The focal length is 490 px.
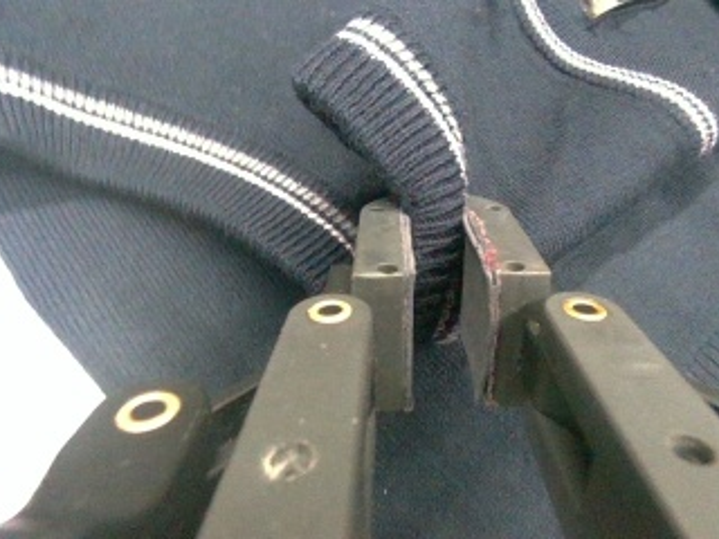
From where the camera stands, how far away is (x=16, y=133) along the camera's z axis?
126 millimetres

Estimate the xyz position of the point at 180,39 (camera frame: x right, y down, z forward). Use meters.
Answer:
(-0.055, -0.071, 0.156)

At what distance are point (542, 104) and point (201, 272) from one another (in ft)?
0.43

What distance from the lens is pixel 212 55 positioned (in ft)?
0.51

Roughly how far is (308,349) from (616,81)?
16.9 cm

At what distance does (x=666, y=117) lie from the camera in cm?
16.5

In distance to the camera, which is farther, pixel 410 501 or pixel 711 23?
pixel 711 23

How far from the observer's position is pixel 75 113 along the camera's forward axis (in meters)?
0.13

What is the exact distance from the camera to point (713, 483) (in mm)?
44

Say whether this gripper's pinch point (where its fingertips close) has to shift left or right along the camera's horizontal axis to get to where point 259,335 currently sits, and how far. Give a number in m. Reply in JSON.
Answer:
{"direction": "left", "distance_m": 0.038}

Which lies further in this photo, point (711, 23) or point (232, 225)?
point (711, 23)

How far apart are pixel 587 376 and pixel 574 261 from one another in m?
0.10

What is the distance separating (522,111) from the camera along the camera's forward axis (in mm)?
169

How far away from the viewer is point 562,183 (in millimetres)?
155

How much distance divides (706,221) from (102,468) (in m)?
0.19

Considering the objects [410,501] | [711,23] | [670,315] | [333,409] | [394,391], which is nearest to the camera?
[333,409]

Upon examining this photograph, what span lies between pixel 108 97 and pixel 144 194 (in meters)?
0.03

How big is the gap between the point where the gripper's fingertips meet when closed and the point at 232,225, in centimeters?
4.8

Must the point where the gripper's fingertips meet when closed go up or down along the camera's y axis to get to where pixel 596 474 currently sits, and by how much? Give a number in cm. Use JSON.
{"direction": "down", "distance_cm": 3.0}

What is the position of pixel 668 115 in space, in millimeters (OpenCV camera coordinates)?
(112, -56, 166)

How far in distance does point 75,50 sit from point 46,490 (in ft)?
0.42

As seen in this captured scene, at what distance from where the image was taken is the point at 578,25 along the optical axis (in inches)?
7.64

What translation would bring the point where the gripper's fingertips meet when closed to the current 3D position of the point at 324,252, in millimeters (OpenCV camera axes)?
(-23, 0, 15)

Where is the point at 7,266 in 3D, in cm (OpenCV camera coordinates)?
(-8.2, -0.1, 12.1)

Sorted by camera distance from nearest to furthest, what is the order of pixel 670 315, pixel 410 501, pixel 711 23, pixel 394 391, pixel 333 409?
pixel 333 409 → pixel 394 391 → pixel 410 501 → pixel 670 315 → pixel 711 23

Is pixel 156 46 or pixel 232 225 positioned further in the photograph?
pixel 156 46

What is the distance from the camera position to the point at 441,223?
0.11 meters
